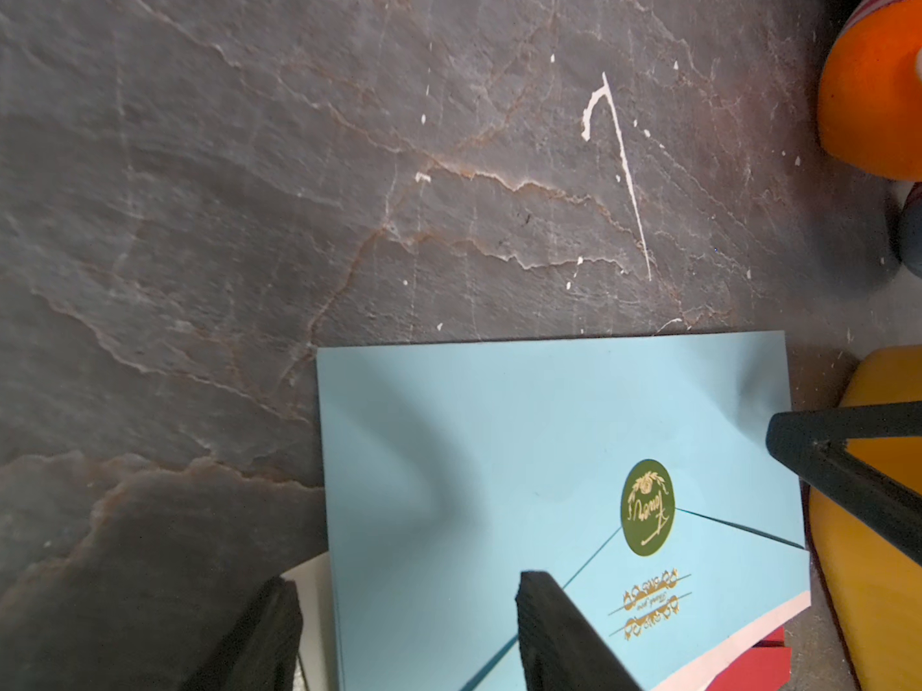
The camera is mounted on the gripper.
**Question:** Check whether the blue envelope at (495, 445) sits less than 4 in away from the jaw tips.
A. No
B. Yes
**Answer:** B

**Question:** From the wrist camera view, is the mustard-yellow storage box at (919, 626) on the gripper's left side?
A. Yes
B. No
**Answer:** B

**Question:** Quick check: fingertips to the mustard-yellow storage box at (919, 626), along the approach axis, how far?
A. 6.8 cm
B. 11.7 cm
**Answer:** A

